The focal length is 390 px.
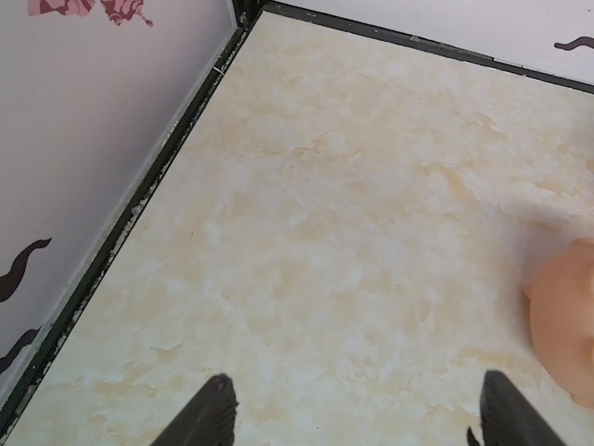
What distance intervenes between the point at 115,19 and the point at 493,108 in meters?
0.439

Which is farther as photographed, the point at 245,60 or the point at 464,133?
the point at 245,60

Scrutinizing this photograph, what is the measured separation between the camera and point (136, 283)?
396mm

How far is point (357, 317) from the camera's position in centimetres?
36.8

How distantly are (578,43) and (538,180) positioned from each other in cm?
21.3

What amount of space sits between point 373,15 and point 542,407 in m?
0.491

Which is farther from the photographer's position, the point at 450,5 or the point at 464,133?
the point at 450,5

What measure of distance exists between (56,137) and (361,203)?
29.3cm

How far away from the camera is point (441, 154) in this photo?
17.09 inches

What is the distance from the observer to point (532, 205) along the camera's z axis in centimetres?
40.0

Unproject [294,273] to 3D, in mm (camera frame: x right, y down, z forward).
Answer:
(1, 44, 389)

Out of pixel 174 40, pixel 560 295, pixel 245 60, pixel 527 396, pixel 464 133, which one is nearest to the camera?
pixel 560 295

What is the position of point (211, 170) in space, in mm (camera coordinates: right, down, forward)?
(-91, -57, 443)

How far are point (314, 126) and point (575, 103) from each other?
35.0cm

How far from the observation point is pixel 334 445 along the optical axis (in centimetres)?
33.1

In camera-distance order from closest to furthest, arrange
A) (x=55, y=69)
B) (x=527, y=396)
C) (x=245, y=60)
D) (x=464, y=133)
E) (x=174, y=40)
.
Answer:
(x=527, y=396)
(x=55, y=69)
(x=464, y=133)
(x=174, y=40)
(x=245, y=60)

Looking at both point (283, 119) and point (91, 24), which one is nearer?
point (91, 24)

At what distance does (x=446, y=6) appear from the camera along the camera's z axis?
48.2 centimetres

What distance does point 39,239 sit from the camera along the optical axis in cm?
40.0

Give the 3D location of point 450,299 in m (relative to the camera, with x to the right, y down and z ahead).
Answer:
(0.151, 0.069, 0.368)

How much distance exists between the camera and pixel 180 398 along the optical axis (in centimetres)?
35.5

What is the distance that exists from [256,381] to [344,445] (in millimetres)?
87

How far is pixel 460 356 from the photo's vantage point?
347 mm
